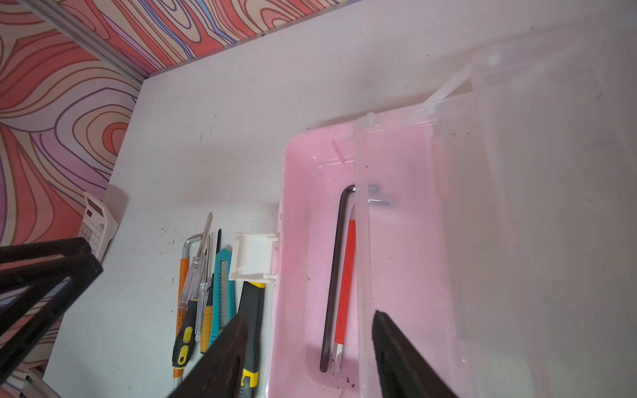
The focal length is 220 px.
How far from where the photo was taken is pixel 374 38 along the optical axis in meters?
0.346

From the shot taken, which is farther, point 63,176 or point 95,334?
point 63,176

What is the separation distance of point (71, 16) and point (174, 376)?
0.781 m

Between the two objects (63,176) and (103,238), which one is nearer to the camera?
(103,238)

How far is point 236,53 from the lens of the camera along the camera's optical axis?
0.492m

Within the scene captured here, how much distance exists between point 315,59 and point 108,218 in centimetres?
51.4

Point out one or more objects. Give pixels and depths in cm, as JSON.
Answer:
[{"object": "red-sleeved hex key", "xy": [346, 282], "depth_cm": 25.9}, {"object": "pink tool box", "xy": [286, 179], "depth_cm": 25.9}]

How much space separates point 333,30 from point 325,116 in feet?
0.536

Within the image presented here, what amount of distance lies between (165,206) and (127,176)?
0.186 metres

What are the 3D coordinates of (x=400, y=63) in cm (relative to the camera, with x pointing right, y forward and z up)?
(13.4, 31.5, 17.9)

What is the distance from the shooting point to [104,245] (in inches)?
18.79

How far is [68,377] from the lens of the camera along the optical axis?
0.433m

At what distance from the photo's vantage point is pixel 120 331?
40.6cm

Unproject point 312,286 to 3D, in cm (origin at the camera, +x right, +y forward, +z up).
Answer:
(0.7, 27.9, -10.3)

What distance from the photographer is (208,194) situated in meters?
0.406

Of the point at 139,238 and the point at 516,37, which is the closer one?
the point at 516,37

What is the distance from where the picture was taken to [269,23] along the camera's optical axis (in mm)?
478

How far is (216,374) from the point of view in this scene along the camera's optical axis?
64 millimetres
